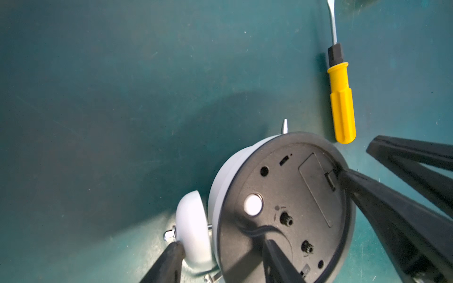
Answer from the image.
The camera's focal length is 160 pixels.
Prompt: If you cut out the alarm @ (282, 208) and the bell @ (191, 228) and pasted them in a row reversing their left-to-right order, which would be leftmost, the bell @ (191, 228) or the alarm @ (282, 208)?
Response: The alarm.

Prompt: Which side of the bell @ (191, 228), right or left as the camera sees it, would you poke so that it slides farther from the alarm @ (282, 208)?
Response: Right.

